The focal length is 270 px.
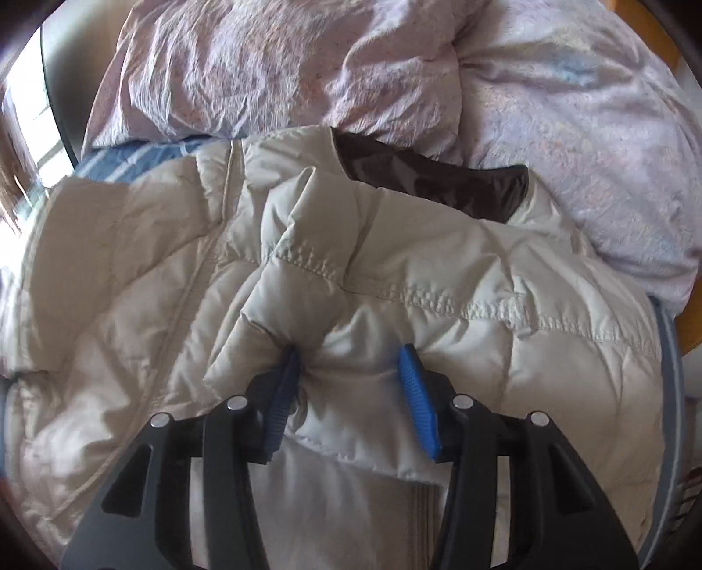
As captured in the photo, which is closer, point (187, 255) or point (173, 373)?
point (173, 373)

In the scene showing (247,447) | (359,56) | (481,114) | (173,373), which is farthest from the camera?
(481,114)

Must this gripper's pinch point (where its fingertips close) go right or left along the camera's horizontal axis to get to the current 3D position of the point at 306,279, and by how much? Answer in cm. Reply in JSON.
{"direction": "left", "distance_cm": 1.9}

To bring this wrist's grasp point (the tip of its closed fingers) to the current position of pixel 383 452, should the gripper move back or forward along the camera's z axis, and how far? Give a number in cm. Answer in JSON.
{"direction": "back", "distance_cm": 3.1}

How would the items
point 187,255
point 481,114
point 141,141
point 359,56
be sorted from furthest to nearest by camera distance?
point 141,141, point 481,114, point 359,56, point 187,255

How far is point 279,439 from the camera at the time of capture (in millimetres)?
76

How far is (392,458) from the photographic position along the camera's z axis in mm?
98

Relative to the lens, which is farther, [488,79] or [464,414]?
[488,79]

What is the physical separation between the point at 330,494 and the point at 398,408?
4.8 centimetres

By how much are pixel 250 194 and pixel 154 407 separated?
15.8cm

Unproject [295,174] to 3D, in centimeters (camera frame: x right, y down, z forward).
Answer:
(-4.2, -8.6, 19.3)

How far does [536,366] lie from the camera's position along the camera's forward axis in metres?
0.108

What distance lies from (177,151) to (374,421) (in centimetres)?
36.7

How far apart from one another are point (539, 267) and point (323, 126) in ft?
0.712

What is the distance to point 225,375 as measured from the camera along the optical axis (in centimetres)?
10.1

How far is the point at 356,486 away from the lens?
0.090m

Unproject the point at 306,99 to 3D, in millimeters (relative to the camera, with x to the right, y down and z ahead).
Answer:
(-41, -180, 212)

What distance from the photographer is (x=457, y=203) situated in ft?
0.692

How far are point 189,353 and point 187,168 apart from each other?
17.2cm

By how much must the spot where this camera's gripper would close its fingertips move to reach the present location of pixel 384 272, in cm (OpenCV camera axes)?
(1.6, -4.3, 0.2)

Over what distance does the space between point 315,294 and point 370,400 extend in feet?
0.170

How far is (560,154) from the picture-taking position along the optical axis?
185 mm

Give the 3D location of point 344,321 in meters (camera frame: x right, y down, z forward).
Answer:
(-0.002, 0.016, 0.118)

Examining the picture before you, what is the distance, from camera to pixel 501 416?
71 millimetres

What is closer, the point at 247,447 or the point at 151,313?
the point at 247,447

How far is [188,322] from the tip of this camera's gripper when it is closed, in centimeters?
9.3

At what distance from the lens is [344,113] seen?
0.216 metres
